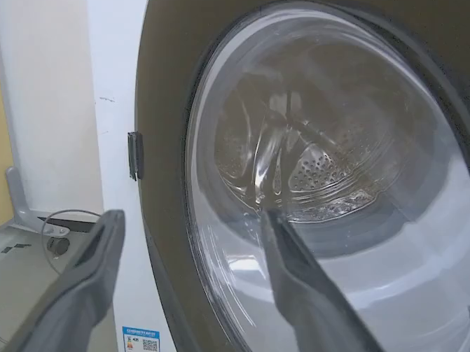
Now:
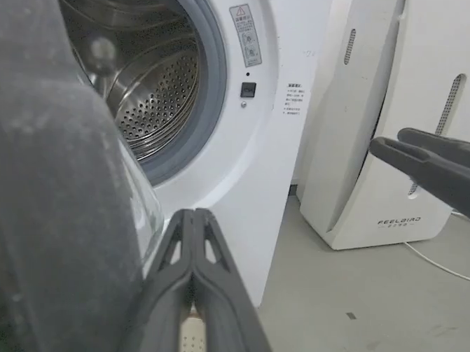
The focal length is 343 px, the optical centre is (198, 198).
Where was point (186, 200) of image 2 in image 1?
[386, 275]
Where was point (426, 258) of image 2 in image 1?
out of view
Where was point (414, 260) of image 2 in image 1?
out of view
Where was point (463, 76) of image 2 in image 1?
out of view
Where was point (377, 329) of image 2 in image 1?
out of view
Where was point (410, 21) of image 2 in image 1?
out of view
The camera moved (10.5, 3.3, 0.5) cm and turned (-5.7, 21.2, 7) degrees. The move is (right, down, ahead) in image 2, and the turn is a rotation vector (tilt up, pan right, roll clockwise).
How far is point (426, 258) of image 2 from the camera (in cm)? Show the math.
Same point in image 1: out of view, so can't triangulate
Depth by eye: about 96.1 cm
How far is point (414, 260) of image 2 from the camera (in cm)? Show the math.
Same point in image 1: out of view, so can't triangulate
Depth by eye: about 94.6 cm
